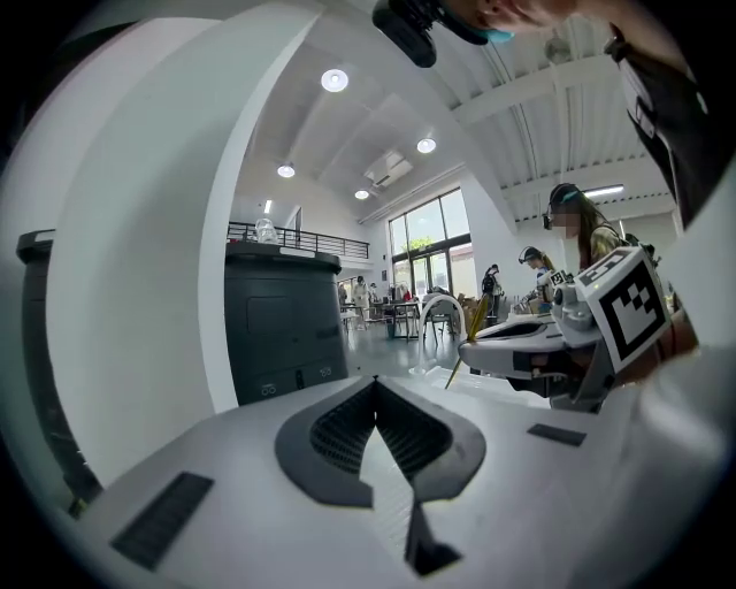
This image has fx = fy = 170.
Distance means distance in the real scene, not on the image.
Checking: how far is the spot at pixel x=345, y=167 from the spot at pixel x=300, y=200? about 6.0ft
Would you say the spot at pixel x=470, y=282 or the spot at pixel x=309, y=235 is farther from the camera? the spot at pixel x=309, y=235
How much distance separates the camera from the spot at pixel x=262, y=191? about 14.7ft
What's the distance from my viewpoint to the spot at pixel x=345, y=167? about 15.6ft
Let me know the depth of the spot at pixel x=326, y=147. about 13.2ft
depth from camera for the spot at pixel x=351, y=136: about 12.0ft
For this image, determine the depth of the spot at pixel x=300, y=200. about 17.1ft
